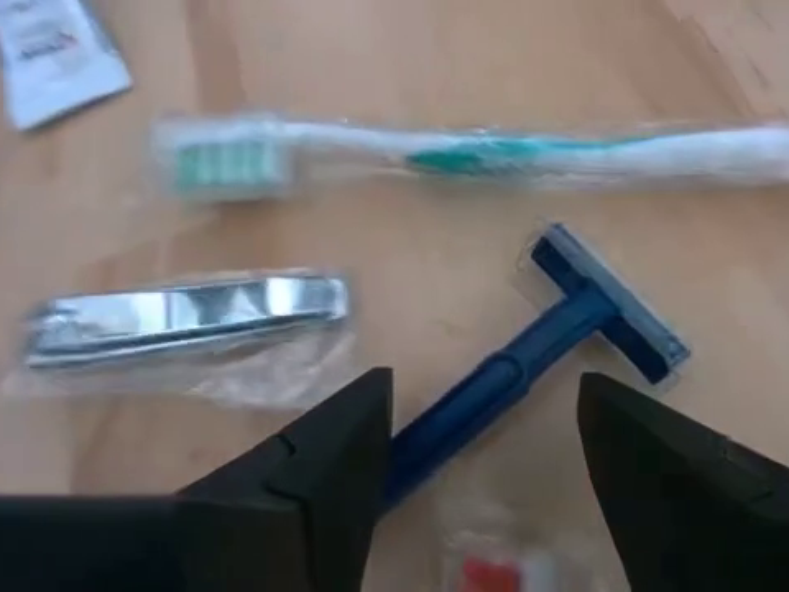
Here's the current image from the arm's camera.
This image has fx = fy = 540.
(1) If you widened the canvas to add room next to the wrapped metal nail clipper @ x=188, y=313 on the side away from the wrapped toothbrush @ x=484, y=148, which edge would you extend, left or right?
Options: left | right
Solution: left
(2) If the robot exchanged the positions of the blue razor @ x=562, y=334 and the wrapped metal nail clipper @ x=188, y=313, would the blue razor @ x=562, y=334 appear on the left or right of the wrapped metal nail clipper @ x=188, y=313?
Options: right | left
Solution: left
